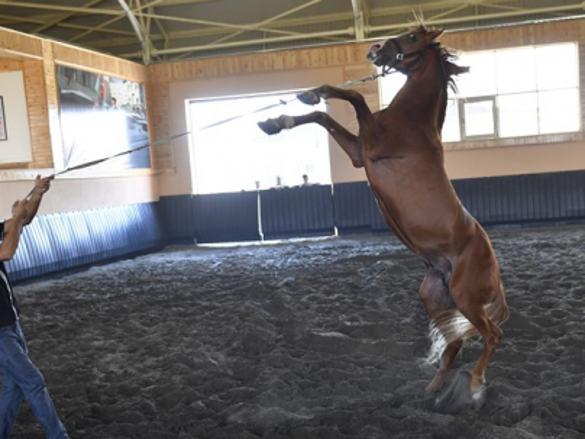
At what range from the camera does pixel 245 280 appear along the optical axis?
418 inches

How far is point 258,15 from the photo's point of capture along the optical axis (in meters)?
19.0

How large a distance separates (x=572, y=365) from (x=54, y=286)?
8570 mm

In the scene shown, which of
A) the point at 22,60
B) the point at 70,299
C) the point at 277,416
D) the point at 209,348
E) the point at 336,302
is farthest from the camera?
the point at 22,60

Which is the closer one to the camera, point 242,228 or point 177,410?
point 177,410

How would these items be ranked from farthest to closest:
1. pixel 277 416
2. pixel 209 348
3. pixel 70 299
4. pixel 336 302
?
pixel 70 299
pixel 336 302
pixel 209 348
pixel 277 416

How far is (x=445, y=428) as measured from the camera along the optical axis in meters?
4.03

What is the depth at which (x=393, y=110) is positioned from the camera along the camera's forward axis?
4297mm

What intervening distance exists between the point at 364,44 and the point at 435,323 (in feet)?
45.9

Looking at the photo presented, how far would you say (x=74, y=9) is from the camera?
57.7 feet

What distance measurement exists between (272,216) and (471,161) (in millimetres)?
4766

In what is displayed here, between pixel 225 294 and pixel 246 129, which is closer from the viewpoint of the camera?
pixel 225 294

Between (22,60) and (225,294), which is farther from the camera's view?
(22,60)

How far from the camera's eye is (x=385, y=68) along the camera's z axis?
4432 millimetres

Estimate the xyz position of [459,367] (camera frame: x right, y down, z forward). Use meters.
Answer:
(1.17, 1.04, 5.29)

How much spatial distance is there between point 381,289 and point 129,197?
1000 cm

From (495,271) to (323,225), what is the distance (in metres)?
13.5

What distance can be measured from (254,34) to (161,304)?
11792mm

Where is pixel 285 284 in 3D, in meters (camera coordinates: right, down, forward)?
(-0.08, 0.83, 9.72)

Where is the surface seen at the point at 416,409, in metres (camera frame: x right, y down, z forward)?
(0.73, 1.11, 4.42)

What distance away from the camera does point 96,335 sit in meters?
7.45

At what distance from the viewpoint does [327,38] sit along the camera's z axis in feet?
62.0

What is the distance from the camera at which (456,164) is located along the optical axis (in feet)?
57.9
